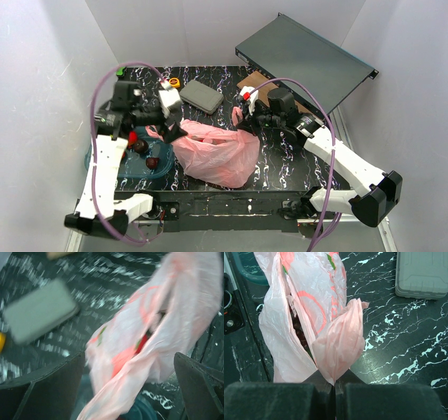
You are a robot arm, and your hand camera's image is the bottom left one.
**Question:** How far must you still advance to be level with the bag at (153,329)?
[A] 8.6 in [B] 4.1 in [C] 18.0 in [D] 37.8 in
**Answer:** [B] 4.1 in

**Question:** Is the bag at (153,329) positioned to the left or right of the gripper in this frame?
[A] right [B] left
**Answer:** [A] right

